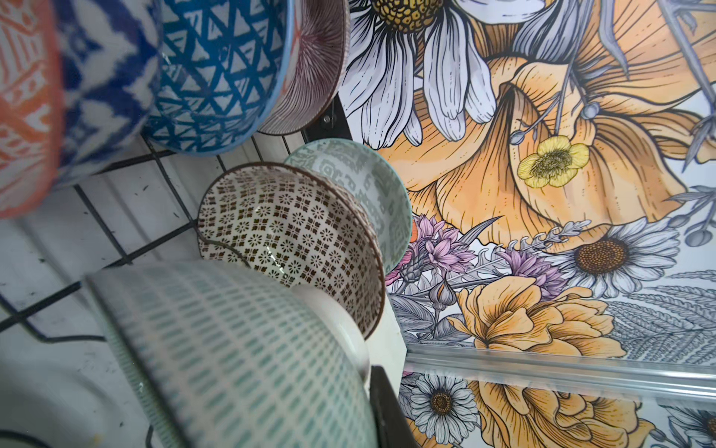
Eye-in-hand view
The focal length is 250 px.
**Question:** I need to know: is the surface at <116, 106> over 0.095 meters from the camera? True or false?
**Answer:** false

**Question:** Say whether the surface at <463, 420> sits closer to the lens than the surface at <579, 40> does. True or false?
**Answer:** false

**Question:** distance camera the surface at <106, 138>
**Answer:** 0.064 meters, roughly.

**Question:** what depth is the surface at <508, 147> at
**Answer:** About 0.300 meters from the camera.

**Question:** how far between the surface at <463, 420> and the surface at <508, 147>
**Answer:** My estimate is 0.423 meters.

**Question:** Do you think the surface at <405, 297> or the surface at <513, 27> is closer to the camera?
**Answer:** That would be the surface at <513, 27>.

